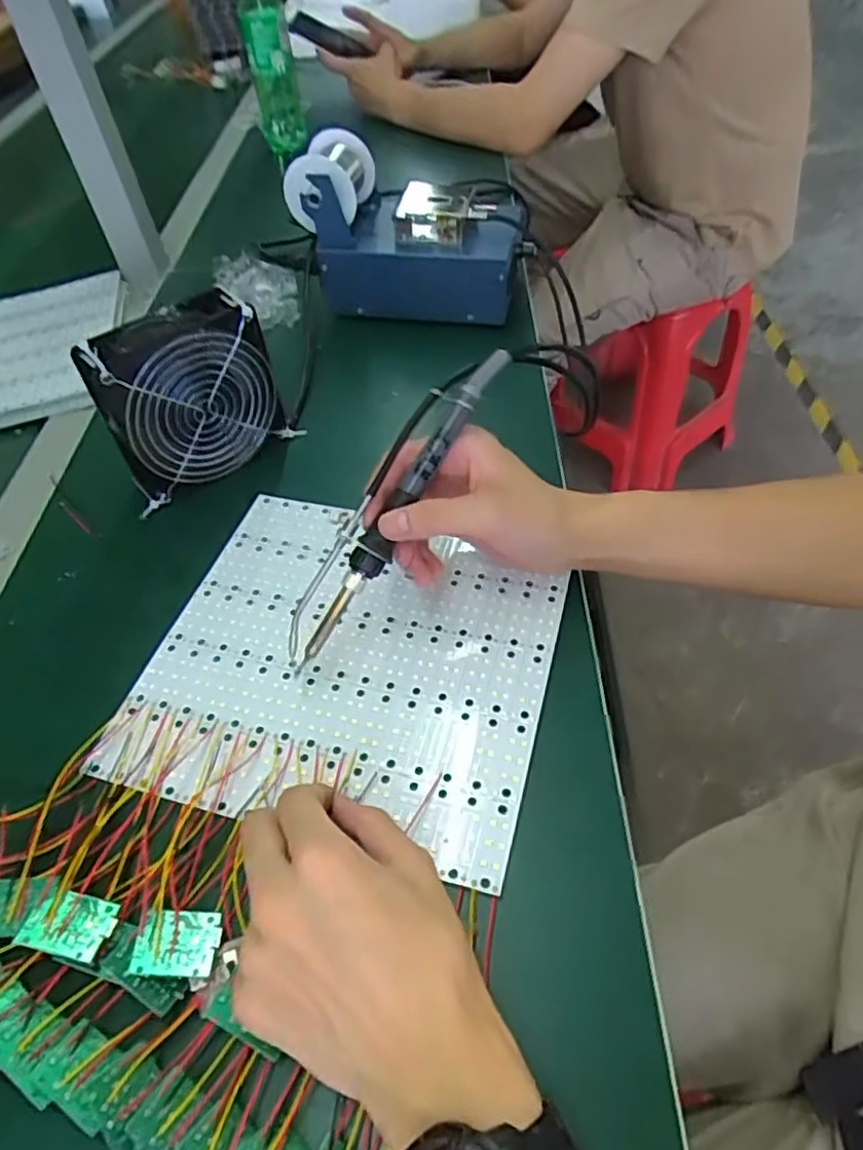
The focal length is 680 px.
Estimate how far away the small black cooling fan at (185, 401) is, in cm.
49.5
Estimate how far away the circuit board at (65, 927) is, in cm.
30.3
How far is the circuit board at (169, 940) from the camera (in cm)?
30.4
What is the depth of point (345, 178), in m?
0.579
